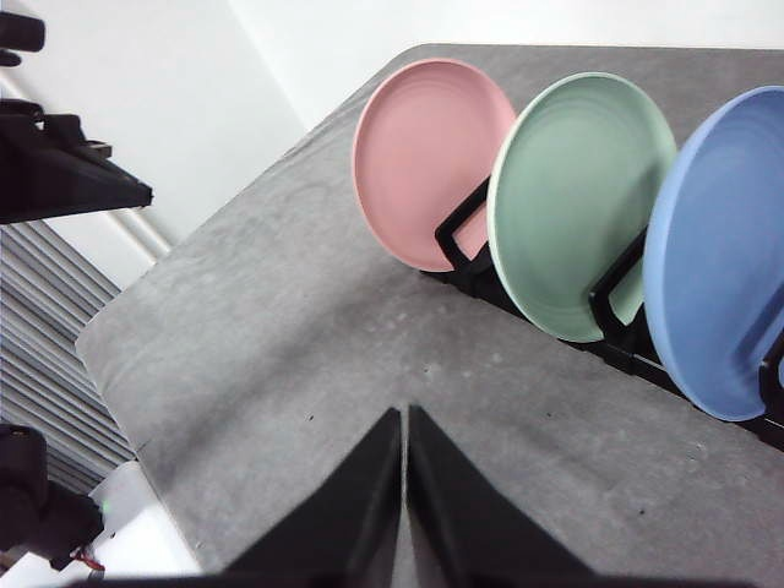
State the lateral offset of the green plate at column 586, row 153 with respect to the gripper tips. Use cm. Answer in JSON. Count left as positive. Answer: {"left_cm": -14.3}
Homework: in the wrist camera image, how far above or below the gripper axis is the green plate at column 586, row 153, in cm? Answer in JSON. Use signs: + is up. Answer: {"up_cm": 1.7}
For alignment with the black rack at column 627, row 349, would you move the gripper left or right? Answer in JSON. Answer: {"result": "right"}
